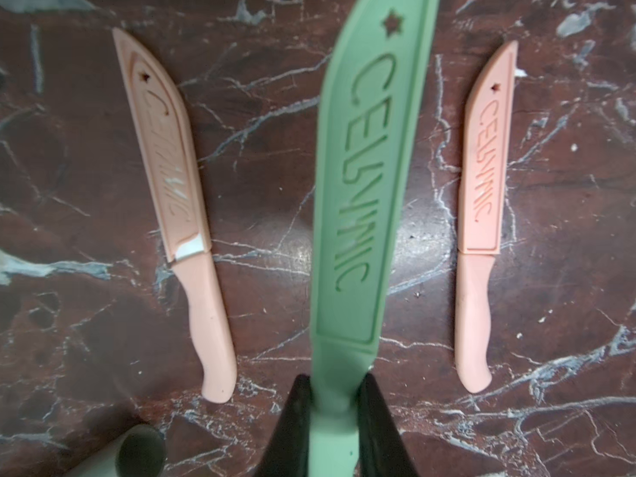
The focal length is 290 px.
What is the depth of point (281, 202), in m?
0.134
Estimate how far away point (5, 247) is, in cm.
13.3
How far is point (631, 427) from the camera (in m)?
0.211
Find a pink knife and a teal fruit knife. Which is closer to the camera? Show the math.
Pink knife: at (487, 104), depth: about 11.9 cm
Teal fruit knife: at (375, 76), depth: about 5.3 cm
Comparison: 5.3 < 11.9
Answer: teal fruit knife
